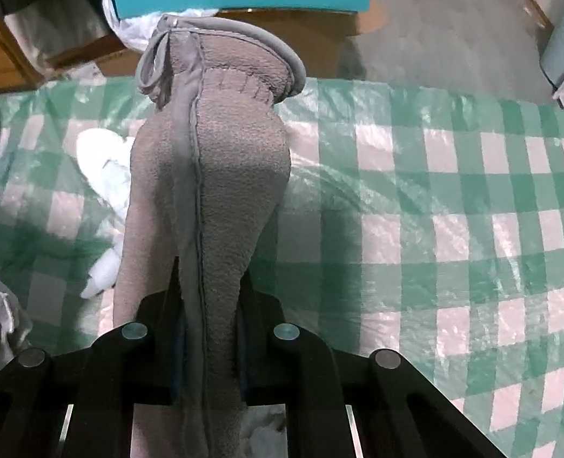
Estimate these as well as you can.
(1) Where in the image can you see the checked table? It may not be in the frame, in which case answer "skip".
Solution: (466, 214)
(2) How far away does the surface at (360, 46) sit from the point where this was shot? A rough figure will do.
Solution: Approx. 77 cm.
